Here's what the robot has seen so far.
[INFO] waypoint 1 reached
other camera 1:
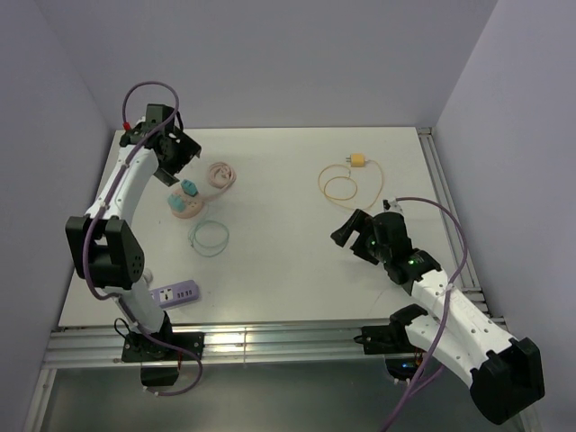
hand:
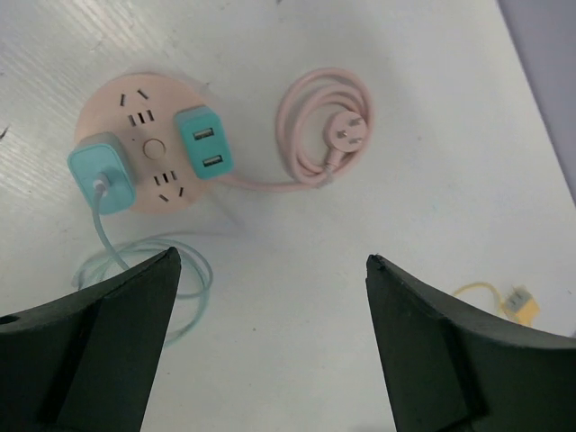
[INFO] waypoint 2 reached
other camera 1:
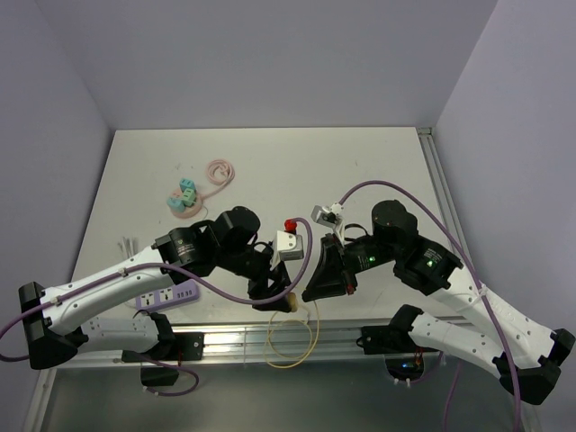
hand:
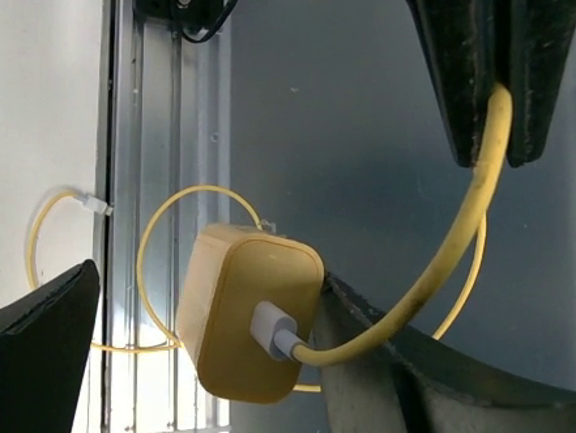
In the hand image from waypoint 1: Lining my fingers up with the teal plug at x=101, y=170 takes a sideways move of 105 mm left.
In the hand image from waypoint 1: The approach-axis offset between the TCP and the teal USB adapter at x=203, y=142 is 95 mm.
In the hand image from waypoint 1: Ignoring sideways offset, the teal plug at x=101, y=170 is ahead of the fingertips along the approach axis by 71 mm.
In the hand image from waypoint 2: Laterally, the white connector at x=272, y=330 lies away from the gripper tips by 17 mm right.
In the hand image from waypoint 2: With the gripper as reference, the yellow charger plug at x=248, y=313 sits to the right.
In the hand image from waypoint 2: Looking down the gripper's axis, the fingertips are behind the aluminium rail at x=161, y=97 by 233 mm.
